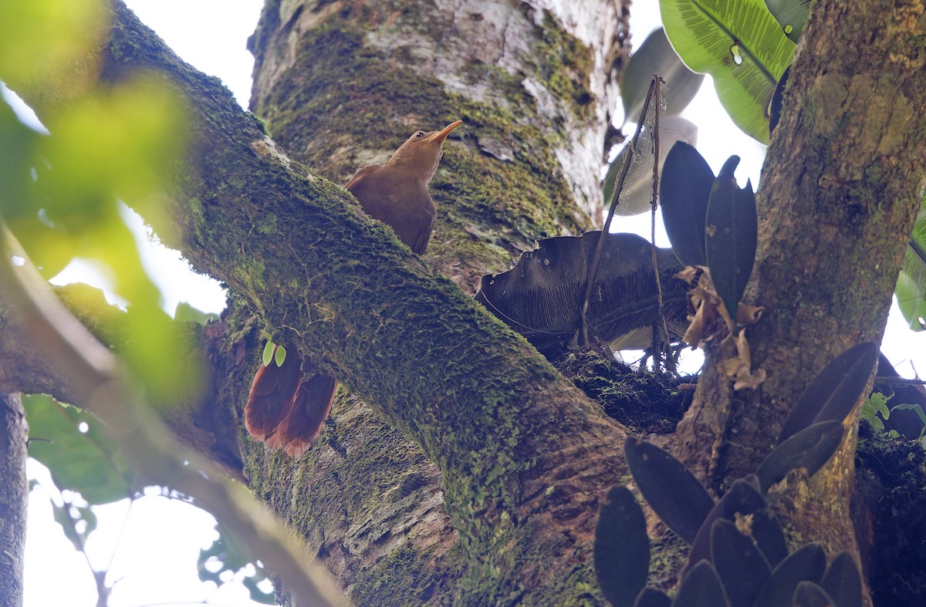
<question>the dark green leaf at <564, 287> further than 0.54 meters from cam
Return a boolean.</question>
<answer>true</answer>
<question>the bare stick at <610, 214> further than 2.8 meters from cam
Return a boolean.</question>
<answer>false</answer>
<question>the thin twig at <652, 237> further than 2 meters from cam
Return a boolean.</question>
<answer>false</answer>
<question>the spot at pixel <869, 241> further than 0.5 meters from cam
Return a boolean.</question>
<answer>true</answer>
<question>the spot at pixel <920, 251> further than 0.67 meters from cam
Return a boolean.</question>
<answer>true</answer>
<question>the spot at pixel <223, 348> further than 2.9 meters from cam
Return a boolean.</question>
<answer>false</answer>
